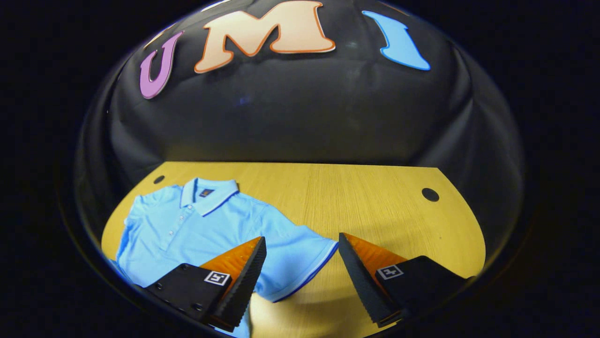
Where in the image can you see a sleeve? 300,268
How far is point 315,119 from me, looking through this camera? roughly 0.346 metres
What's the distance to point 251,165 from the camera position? roughly 0.406 metres
